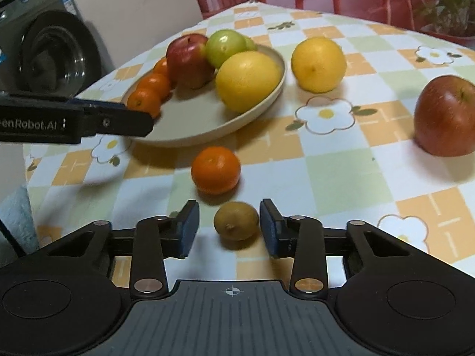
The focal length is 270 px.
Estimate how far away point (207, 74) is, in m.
0.304
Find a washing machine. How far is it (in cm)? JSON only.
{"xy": [29, 41], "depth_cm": 77.2}
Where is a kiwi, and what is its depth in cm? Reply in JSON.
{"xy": [236, 218], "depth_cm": 14.2}
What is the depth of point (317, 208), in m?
0.175
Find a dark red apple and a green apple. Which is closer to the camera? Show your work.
Dark red apple: pixel (452, 111), depth ≈ 13.9 cm
Green apple: pixel (224, 43), depth ≈ 26.2 cm
Comparison: 13.9 < 26.2
Answer: dark red apple
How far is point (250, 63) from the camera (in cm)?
23.2
